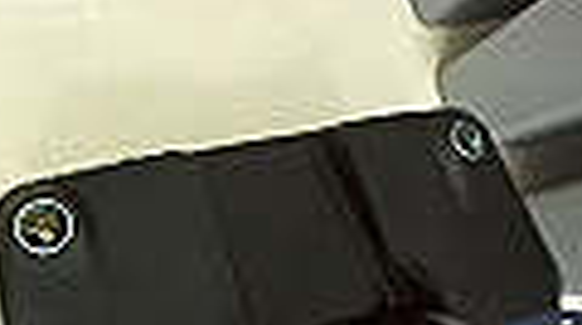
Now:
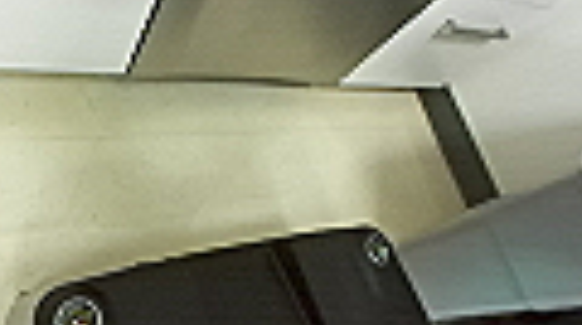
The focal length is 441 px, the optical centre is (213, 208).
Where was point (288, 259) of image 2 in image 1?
[339, 152]
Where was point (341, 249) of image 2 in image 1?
[416, 137]
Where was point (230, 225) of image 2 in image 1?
[276, 121]
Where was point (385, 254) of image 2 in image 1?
[479, 145]
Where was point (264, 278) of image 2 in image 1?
[304, 177]
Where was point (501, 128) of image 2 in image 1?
out of view
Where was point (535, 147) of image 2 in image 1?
out of view
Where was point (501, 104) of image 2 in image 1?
out of view
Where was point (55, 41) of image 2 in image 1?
out of view
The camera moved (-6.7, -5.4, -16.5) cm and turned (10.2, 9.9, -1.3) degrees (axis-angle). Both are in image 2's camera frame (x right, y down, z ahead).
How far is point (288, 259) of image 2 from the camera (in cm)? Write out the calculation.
Same point in image 1: (339, 152)
Lens distortion: small
Corrected for the turn = (339, 152) rotated by (-10.2, -9.9, 1.3) degrees = (259, 233)
Shift in x = 259 − 288 = -29 px
Pixels from centre = 259 − 213 = 46 px
Depth = (focal length × move right − pixels from centre × move ahead) / shift = (441 × (-6.7) − 46 × (-16.5)) / (-29) = (-2954.7 − (-759)) / (-29) = -2195.7 / (-29) = 75.7 cm
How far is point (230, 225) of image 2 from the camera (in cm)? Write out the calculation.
Same point in image 1: (276, 121)
Lens distortion: small
Corrected for the turn = (276, 121) rotated by (-10.2, -9.9, 1.3) degrees = (200, 202)
Shift in x = 200 − 230 = -30 px
Pixels from centre = 200 − 213 = -13 px
Depth = (focal length × move right − pixels from centre × move ahead) / shift = (441 × (-6.7) − (-13) × (-16.5)) / (-30) = (-2954.7 − 214.5) / (-30) = -3169.2 / (-30) = 105.6 cm
